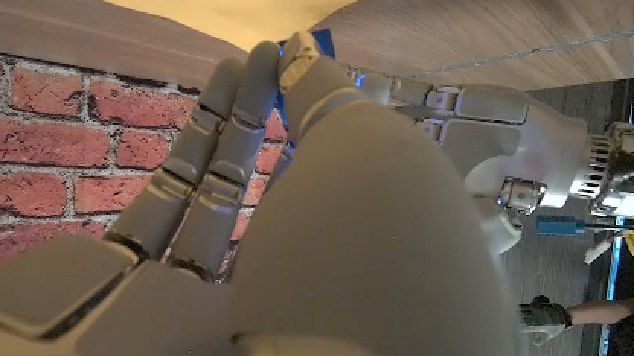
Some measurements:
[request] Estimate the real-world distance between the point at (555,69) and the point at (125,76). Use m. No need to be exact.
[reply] Around 0.62 metres.
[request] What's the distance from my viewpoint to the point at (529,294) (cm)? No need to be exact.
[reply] The camera is 168 centimetres from the point at (529,294).
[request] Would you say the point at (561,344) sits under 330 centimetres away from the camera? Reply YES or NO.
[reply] YES
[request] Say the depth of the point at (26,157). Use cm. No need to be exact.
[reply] The camera is 43 centimetres from the point at (26,157).
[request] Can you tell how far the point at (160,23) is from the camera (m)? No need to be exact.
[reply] About 0.33 metres from the camera.
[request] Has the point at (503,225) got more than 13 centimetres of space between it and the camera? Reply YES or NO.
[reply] YES
